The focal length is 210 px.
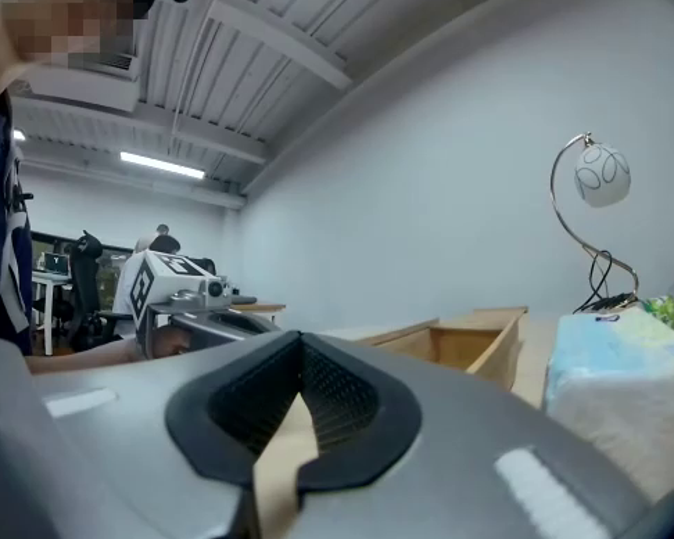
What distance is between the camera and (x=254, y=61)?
1.329 m

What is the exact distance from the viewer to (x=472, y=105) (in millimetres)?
965

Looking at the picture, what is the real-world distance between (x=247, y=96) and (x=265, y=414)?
285.9 centimetres

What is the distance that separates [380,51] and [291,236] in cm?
209.3

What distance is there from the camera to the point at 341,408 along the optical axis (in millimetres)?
83

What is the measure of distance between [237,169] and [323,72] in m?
2.657

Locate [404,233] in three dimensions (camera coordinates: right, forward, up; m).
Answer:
(0.452, 1.370, 0.229)

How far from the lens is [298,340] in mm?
107

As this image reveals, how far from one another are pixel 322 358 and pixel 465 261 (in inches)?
48.79

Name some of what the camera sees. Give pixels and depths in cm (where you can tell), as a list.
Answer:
- box [463, 338]: 27.1 cm
- tissue pack [623, 359]

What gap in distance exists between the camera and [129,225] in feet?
8.397

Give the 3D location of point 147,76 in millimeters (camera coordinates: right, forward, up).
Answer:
(-2013, 1056, 2044)

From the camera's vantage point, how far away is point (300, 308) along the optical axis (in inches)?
83.75

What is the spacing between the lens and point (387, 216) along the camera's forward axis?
57.43 inches

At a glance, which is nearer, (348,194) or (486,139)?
(486,139)

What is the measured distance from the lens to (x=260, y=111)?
6.727 ft

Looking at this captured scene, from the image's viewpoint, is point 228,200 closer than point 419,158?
No
